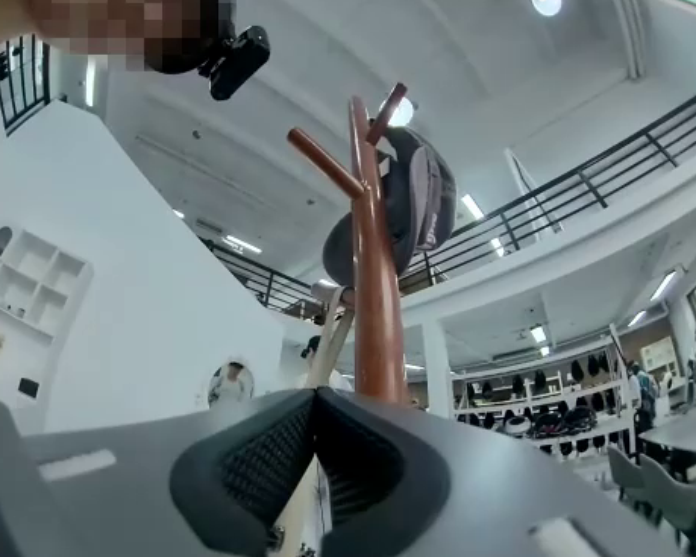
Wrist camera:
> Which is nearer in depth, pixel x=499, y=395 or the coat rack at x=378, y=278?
The coat rack at x=378, y=278.
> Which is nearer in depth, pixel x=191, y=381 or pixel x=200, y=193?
Pixel x=191, y=381.
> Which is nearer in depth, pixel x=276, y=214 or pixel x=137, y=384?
Pixel x=137, y=384.
